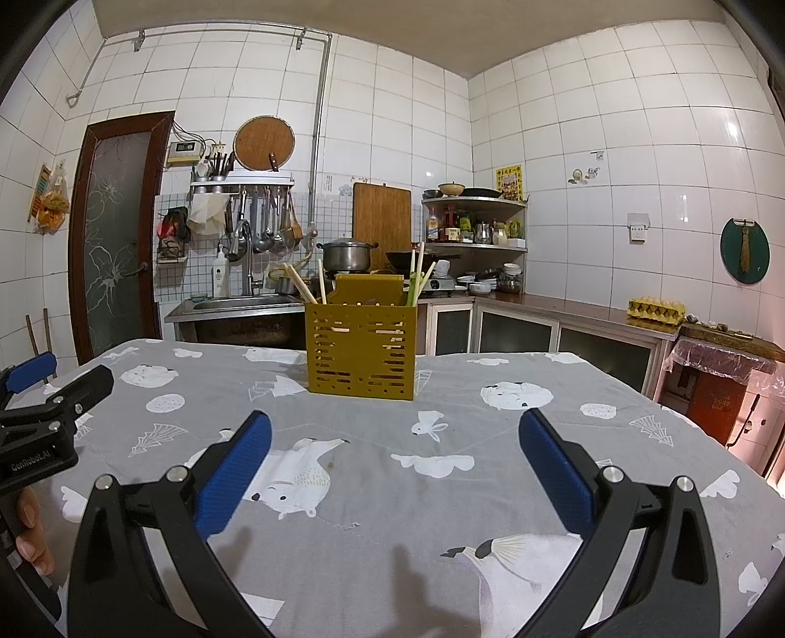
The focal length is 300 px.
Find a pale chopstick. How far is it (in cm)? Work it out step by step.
Location: (295, 278)
Edges: (286, 264), (312, 303)
Span in pixels = sqrt((312 - 286)^2 + (303 - 264)^2) = 47 px
Actual span ≈ 6.3 cm
Depth = focal length * actual span / span in pixels = 300 * 6.3 / 47 = 40.2 cm
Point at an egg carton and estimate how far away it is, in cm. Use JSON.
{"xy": [652, 306], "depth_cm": 101.9}
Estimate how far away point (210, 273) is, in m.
1.441
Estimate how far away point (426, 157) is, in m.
2.025
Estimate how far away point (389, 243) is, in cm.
195.7
